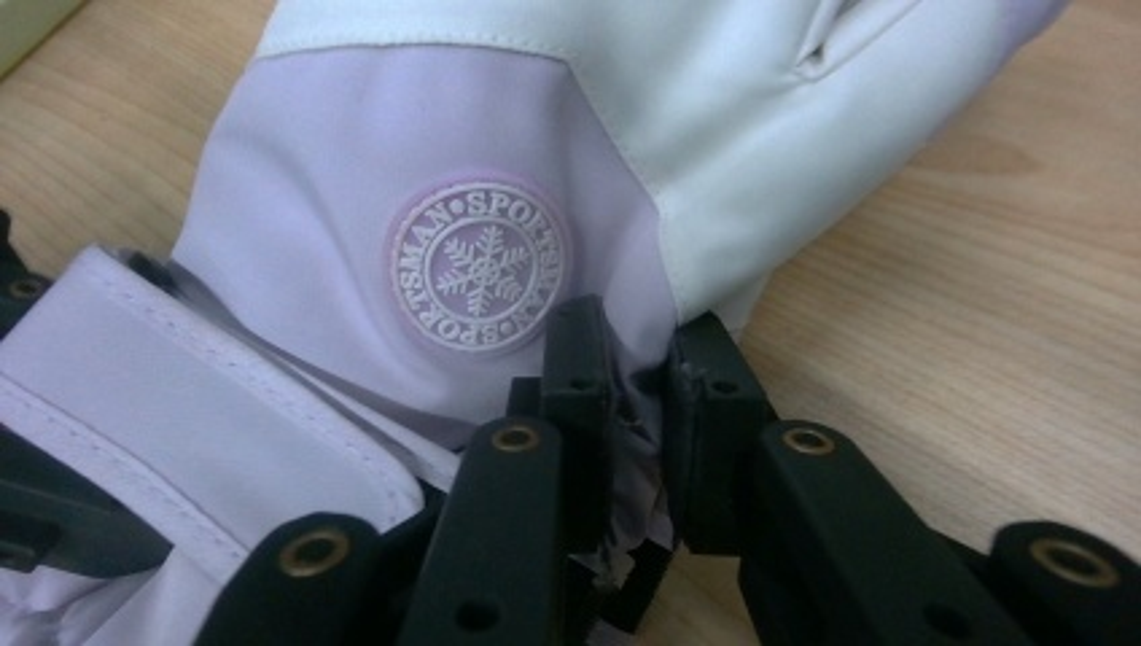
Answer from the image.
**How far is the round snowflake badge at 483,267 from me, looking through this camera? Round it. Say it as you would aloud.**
Nine centimetres.

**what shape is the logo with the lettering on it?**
it's a circle.

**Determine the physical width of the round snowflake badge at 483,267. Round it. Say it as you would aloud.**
Three centimetres.

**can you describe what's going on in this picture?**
a pale purple and white glove is lying on a light wood-look surface, with a sportsman logo on it. the black jaws of a gripper reach in from the bottom and are around part of the fabric. a bit of something yellowish green shows in the top left corner.

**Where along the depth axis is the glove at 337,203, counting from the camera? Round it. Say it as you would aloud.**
Nine centimetres.

